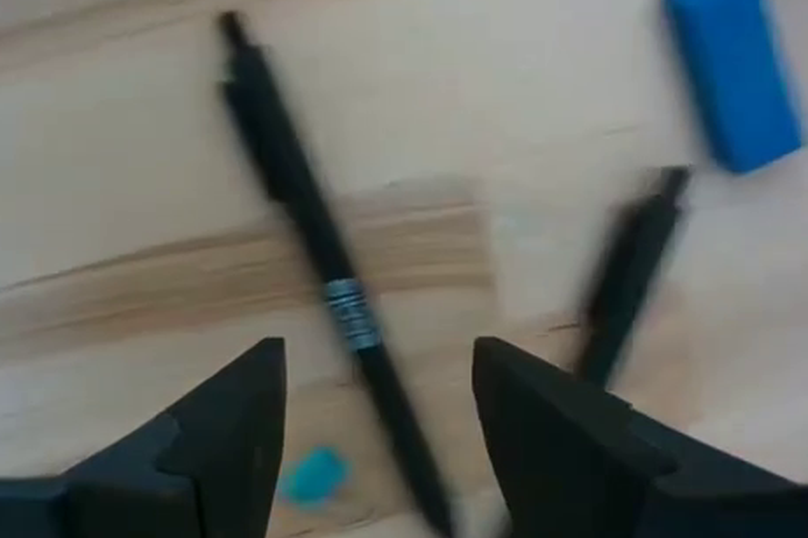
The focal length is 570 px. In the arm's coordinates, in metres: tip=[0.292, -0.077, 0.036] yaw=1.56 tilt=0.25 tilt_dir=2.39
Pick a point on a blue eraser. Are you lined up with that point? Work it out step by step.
Blue eraser: at (715, 4)
Going straight down, the gripper lands at: (346, 316)
Error right in the picture ≈ 0.090 m
Error up in the picture ≈ 0.076 m
Picture right, in the arm's axes = (cos(yaw), sin(yaw)) = (cos(1.56), sin(1.56)) = (0.011, 1.000)
Picture up, in the arm's axes = (-sin(yaw), cos(yaw)) = (-1.000, 0.011)
Move = error right × picture right + error up × picture up = 0.090 × (0.011, 1.000) + 0.076 × (-1.000, 0.011) = (-0.075, 0.091) m
New position = tip + move = (0.292, -0.077) + (-0.075, 0.091) = (0.217, 0.014) m
Length of the move = √((-0.075)² + 0.091²) = 0.118 m
Lined up (within 0.02 m)? 0.118 ≥ 0.02, so no
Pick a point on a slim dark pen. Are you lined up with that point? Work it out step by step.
Slim dark pen: at (251, 97)
Going straight down, the gripper lands at: (346, 316)
Error right in the picture ≈ -0.022 m
Error up in the picture ≈ 0.053 m
Picture right, in the arm's axes = (cos(yaw), sin(yaw)) = (cos(1.56), sin(1.56)) = (0.011, 1.000)
Picture up, in the arm's axes = (-sin(yaw), cos(yaw)) = (-1.000, 0.011)
Move = error right × picture right + error up × picture up = -0.022 × (0.011, 1.000) + 0.053 × (-1.000, 0.011) = (-0.053, -0.021) m
New position = tip + move = (0.292, -0.077) + (-0.053, -0.021) = (0.239, -0.098) m
Length of the move = √((-0.053)² + (-0.021)²) = 0.057 m
Lined up (within 0.02 m)? 0.057 ≥ 0.02, so no
